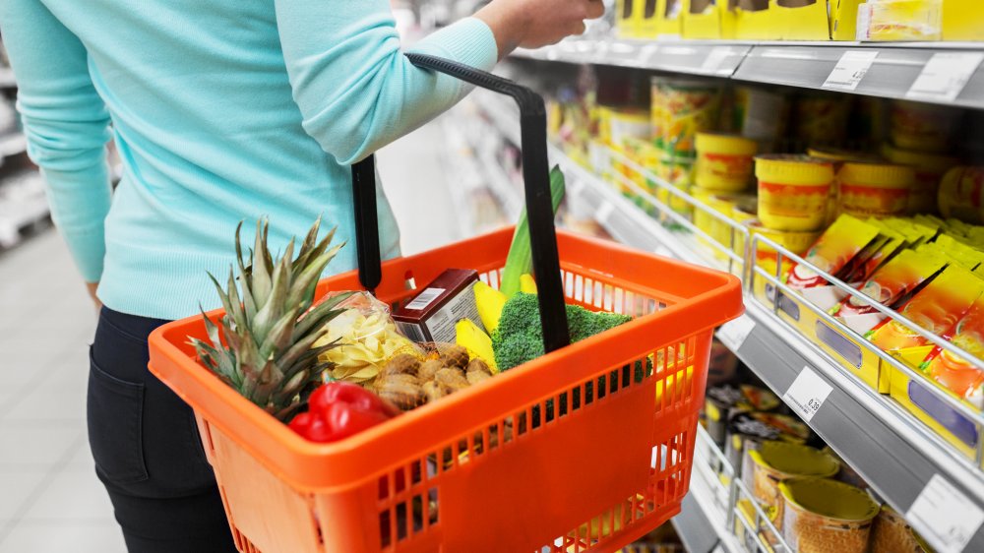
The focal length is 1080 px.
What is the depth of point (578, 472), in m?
0.929
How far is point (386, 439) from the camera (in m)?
0.767
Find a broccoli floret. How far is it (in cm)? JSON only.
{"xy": [530, 332], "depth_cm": 99.0}
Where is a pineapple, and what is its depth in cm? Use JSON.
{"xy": [272, 323], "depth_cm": 90.2}
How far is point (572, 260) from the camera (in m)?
1.191
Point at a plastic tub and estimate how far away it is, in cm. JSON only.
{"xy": [826, 516], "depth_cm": 116.7}
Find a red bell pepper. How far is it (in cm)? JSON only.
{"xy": [340, 412], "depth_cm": 81.9}
